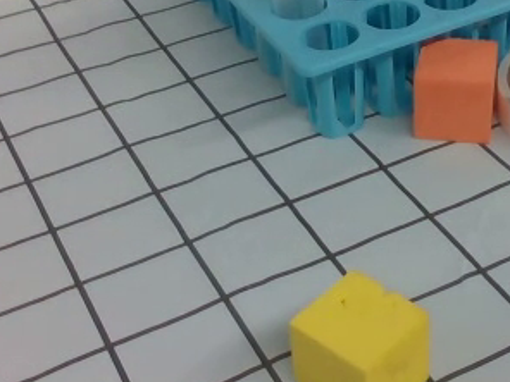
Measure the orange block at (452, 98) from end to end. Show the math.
Real span ≈ 4.8 cm
Opposite edges: (449, 141), (458, 39)
Span in pixels = √((458 − 449)² + (141 − 39)²) = 102 px
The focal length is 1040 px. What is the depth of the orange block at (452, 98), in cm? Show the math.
Distance from the camera = focal length × real span ÷ span in pixels = 1040 × 4.8 ÷ 102 = 48.9 cm
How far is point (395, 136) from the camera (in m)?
0.502
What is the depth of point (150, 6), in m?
0.617
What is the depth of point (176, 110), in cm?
52.7
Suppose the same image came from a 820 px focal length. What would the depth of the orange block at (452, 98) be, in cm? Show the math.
Distance from the camera = focal length × real span ÷ span in pixels = 820 × 4.8 ÷ 102 = 38.6 cm
